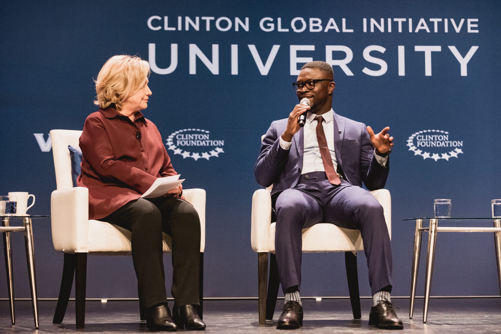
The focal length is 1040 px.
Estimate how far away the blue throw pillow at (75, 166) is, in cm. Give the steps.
Endpoints: (70, 145), (75, 186)
Actual span ≈ 21.1 cm
Span in pixels = √((75 − 70)² + (186 − 145)²) = 41 px
Distance from the camera = focal length × actual span ÷ span in pixels = 1040 × 21.1 ÷ 41 = 535.2 cm
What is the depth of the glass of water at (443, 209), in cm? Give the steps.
Endpoints: (442, 198), (442, 217)
Actual span ≈ 9.4 cm
Span in pixels = 217 − 198 = 19 px
Distance from the camera = focal length × actual span ÷ span in pixels = 1040 × 9.4 ÷ 19 = 514.5 cm
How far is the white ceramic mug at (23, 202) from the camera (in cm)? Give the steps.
Endpoints: (8, 195), (34, 195)
Actual span ≈ 12.4 cm
Span in pixels = 34 − 8 = 26 px
Distance from the camera = focal length × actual span ÷ span in pixels = 1040 × 12.4 ÷ 26 = 496.0 cm
